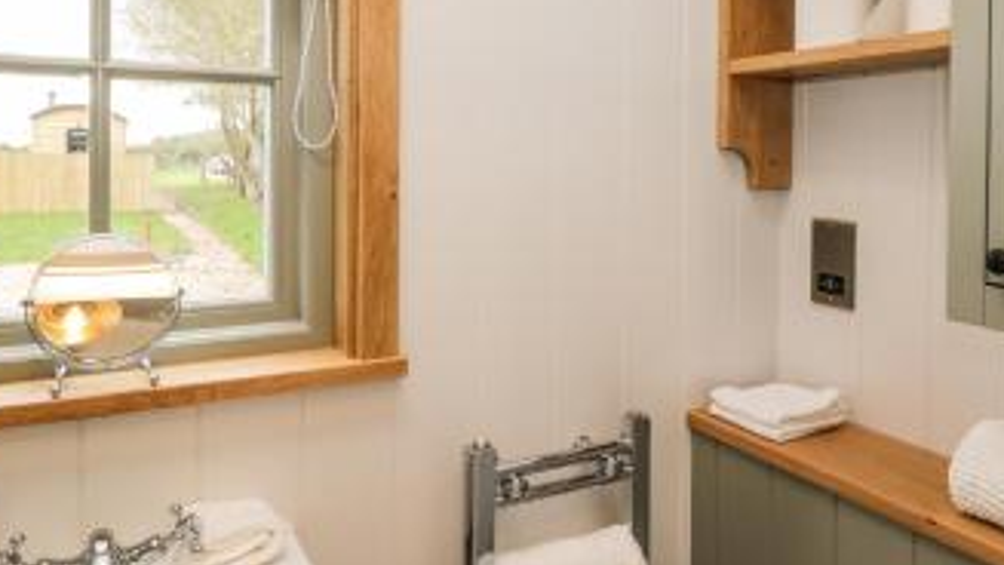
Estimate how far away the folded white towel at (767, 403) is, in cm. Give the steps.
Opposite edges: (711, 408), (842, 400)
Actual size ≈ 22.1 cm
Apparent size = sqrt((842 - 711)^2 + (408 - 400)^2) = 131 px
Focal length ≈ 830 px
Distance = focal length * actual size / apparent size = 830 * 22.1 / 131 = 140.0 cm
